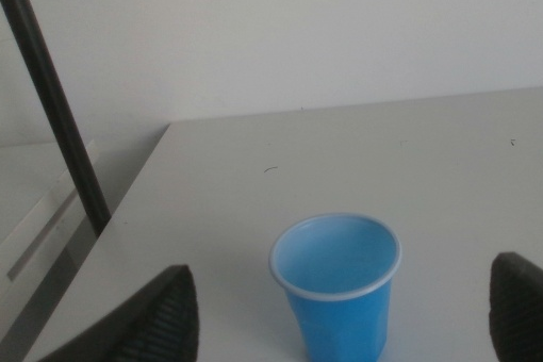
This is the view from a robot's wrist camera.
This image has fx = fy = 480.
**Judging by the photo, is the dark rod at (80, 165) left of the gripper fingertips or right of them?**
Left

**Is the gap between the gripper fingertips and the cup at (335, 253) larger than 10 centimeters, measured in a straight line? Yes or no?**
Yes

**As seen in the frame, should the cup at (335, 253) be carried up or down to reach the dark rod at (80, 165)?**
Up

